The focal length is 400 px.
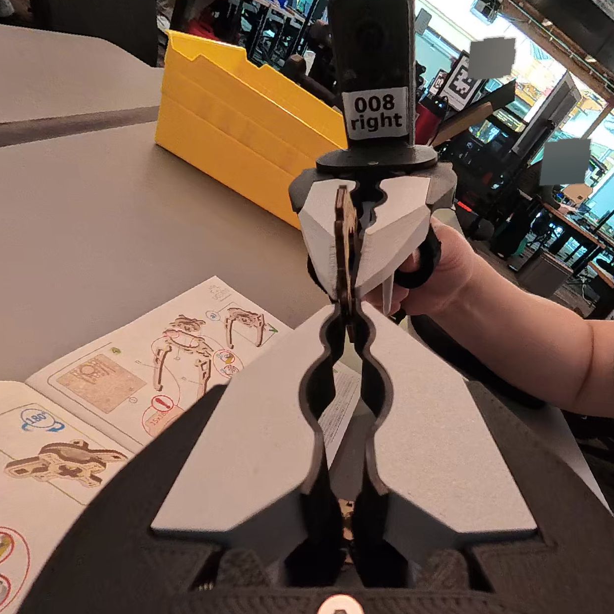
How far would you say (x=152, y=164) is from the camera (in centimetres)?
42.2

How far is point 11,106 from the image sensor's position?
1.245 ft

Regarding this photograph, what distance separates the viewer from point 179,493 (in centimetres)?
7.1

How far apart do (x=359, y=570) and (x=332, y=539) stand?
0.75 inches

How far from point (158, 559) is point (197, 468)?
0.66 inches

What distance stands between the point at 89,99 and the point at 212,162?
0.144m

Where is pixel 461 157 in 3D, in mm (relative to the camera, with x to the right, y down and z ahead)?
(953, -890, 2415)

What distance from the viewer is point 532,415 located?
1.274ft

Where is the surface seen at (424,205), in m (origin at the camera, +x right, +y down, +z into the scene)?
(0.055, -0.045, 0.181)

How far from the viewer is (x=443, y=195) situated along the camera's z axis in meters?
0.193

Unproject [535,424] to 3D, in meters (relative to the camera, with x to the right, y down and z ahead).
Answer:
(0.235, 0.121, 0.376)

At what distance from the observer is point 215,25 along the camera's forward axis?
4391 mm

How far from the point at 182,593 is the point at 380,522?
0.034m

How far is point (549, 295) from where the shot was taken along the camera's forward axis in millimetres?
4092

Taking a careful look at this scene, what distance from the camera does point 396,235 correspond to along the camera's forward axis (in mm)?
166

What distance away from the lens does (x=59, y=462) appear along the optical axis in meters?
0.153
